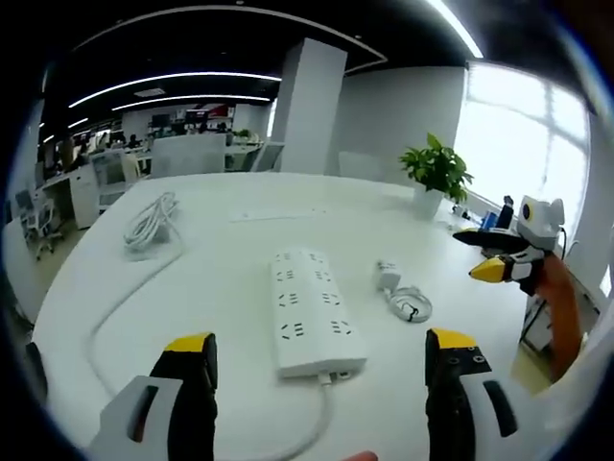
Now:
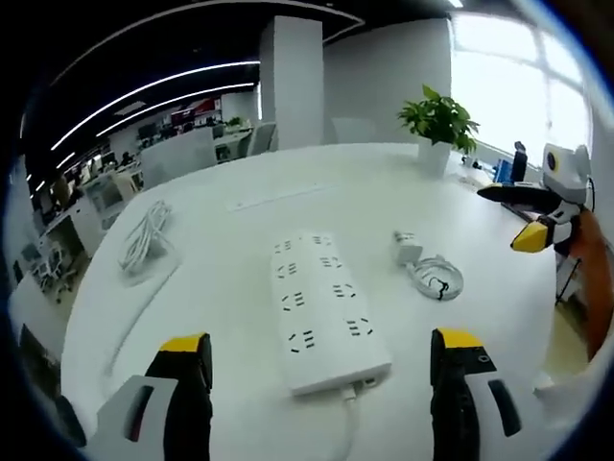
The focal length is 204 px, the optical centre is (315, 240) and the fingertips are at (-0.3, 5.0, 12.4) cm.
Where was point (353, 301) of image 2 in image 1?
[337, 307]
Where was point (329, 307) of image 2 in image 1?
[317, 309]
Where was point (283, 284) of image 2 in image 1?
[280, 286]
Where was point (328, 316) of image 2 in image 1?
[316, 315]
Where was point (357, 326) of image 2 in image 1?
[338, 326]
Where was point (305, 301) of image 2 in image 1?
[298, 301]
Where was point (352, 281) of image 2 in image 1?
[338, 293]
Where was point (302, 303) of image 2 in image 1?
[296, 302]
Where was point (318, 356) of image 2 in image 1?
[305, 343]
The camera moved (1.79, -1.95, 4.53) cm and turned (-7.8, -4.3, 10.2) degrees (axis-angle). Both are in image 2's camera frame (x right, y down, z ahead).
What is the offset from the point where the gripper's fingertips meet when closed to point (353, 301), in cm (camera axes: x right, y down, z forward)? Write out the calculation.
Same point in image 1: (337, 307)
Lens distortion: small
Without the rotation = (337, 307) rotated by (7.8, 4.3, -10.2) degrees = (361, 272)
Parallax in y = 272 - 301 = -29 px
Pixels from centre = 272 - 240 = 32 px
Depth = (focal length × move down - pixels from centre × move ahead) / parallax = (204 × (-1.95) - 32 × 4.53) / (-29) = (-397.8 - 144.96) / (-29) = -542.76 / (-29) = 18.7 cm
Right of the camera ≈ 3.6 cm
Down from the camera ≈ 5.8 cm
Offset = (right, down, depth) - fingertips = (3.6, 5.8, 18.7) - (-0.3, 5.0, 12.4) = (3.9, 0.8, 6.3) cm
Between the fingers? no
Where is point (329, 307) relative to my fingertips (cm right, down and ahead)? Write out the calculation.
Same point in image 1: (317, 309)
Lens distortion: small
Without the rotation = (317, 309) rotated by (7.8, 4.3, -10.2) degrees = (341, 277)
Parallax in y = 277 - 307 = -30 px
Pixels from centre = 277 - 240 = 37 px
Depth = (focal length × move down - pixels from centre × move ahead) / parallax = (204 × (-1.95) - 37 × 4.53) / (-30) = (-397.8 - 167.61) / (-30) = -565.41 / (-30) = 18.8 cm
Right of the camera ≈ 1.3 cm
Down from the camera ≈ 6.5 cm
Offset = (right, down, depth) - fingertips = (1.3, 6.5, 18.8) - (-0.3, 5.0, 12.4) = (1.6, 1.5, 6.4) cm
Between the fingers? no
